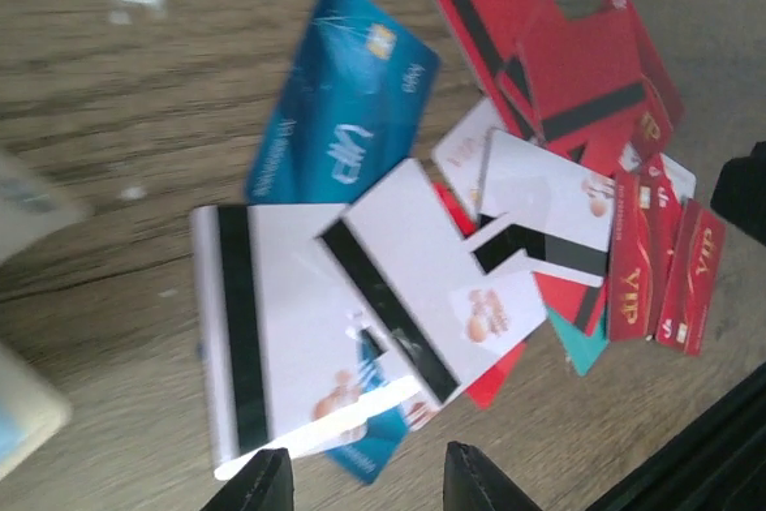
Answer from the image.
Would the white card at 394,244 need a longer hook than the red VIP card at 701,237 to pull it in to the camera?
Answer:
No
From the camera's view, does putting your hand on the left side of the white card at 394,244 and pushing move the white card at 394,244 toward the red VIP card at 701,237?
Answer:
Yes
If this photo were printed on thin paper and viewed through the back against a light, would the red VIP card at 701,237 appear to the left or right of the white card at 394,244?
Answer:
Left
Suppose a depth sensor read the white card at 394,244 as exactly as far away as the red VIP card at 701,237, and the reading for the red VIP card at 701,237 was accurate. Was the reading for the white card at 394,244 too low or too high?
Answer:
Too high
